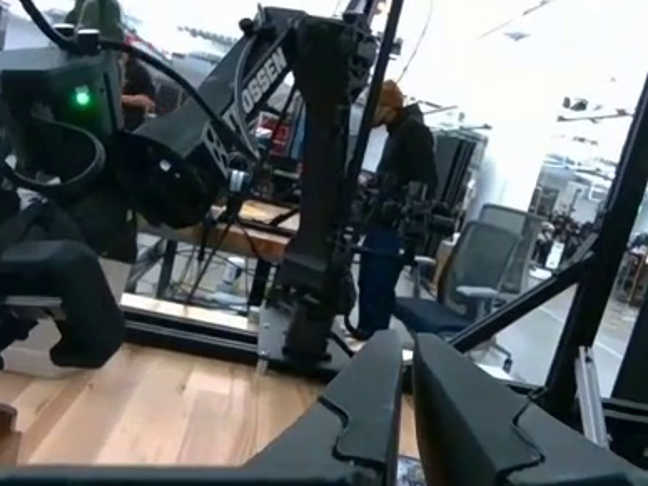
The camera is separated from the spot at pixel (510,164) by 418.3 cm.
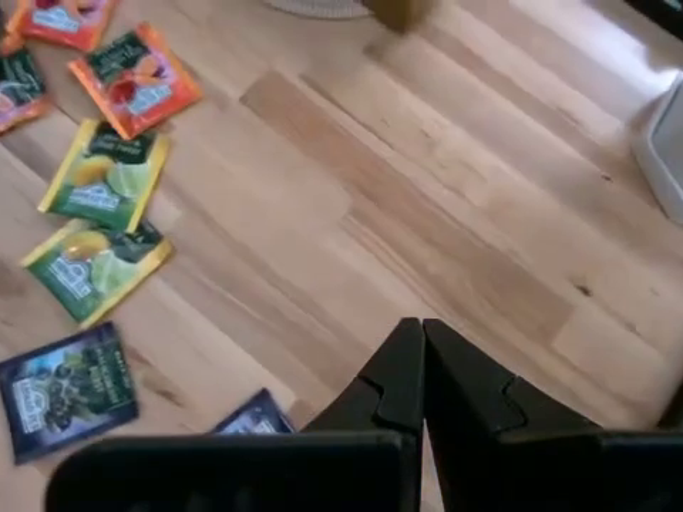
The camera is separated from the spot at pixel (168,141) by 34.3 cm.
